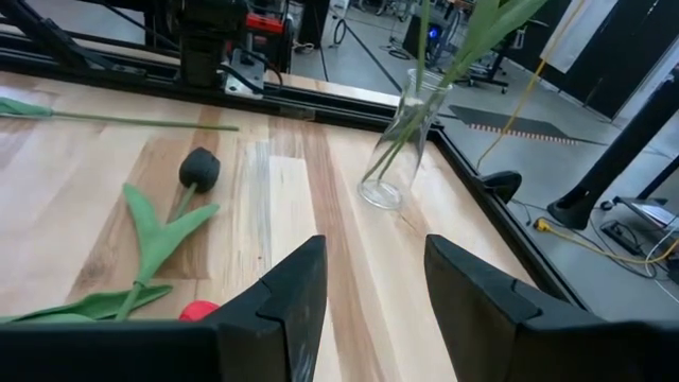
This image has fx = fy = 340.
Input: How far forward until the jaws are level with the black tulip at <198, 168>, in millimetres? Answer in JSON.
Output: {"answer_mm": 206}
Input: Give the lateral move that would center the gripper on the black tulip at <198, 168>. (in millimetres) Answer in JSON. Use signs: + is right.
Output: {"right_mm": -145}
